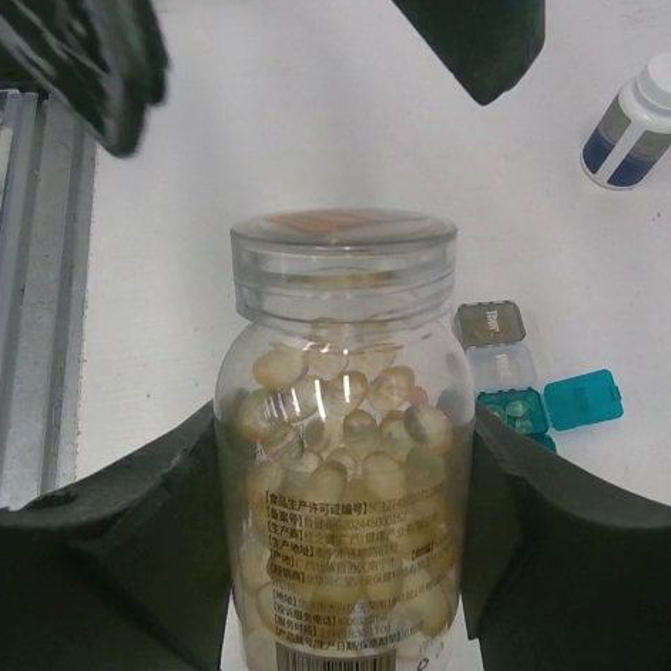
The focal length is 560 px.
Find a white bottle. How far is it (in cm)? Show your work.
Pixel: (650, 114)
Opposite edges: (616, 97), (670, 143)
Apparent size = √((670 − 616)² + (143 − 97)²) = 71 px
True size ≈ 4.8 cm
Depth = focal length × true size / apparent size = 560 × 4.8 / 71 = 37.9 cm
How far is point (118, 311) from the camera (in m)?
0.352
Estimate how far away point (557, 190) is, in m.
0.414
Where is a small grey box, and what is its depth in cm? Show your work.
Pixel: (482, 322)
Opposite edges: (455, 328), (522, 319)
Apparent size = √((522 − 455)² + (328 − 319)²) = 68 px
True size ≈ 4.3 cm
Depth = focal length × true size / apparent size = 560 × 4.3 / 68 = 35.4 cm
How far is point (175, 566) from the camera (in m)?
0.086
